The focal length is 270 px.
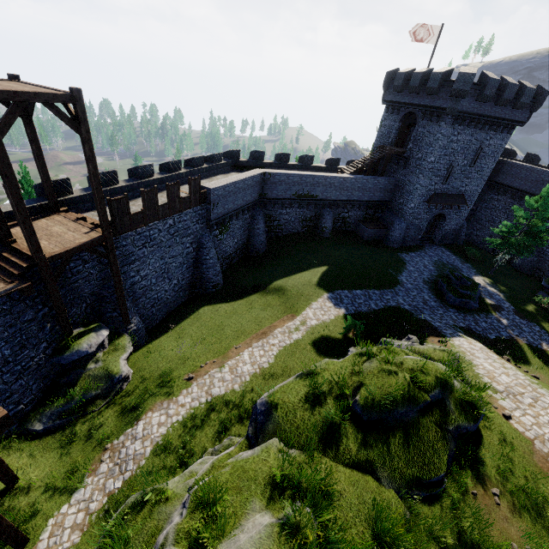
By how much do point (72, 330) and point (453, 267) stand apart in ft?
112

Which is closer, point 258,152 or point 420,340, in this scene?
point 420,340

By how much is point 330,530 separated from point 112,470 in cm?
929

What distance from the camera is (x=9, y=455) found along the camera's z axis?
11008mm

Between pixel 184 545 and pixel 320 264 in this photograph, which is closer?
pixel 184 545

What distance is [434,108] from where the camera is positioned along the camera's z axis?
26.9 meters

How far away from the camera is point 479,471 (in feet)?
28.8

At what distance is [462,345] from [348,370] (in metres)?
9.86

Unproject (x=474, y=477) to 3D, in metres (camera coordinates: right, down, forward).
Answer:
(6.28, 6.36, 8.60)

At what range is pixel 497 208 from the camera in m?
35.3

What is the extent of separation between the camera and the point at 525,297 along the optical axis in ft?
87.2

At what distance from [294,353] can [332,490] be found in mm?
9805

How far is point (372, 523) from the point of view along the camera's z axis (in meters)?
6.92

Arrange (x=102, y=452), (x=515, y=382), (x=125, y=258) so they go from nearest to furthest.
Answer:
(x=102, y=452), (x=515, y=382), (x=125, y=258)

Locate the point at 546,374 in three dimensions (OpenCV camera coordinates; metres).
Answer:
(18.11, 6.64, 18.25)

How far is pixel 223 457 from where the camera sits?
28.4ft

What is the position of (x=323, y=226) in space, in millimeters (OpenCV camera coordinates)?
(5722, -5622, 31844)

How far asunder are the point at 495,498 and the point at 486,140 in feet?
109

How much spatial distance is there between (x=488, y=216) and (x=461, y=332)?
26.3 m

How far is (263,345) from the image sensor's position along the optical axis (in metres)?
17.2

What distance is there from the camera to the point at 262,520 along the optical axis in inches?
248

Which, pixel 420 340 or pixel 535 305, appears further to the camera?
pixel 535 305

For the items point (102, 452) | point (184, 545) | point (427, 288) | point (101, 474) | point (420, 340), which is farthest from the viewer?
point (427, 288)
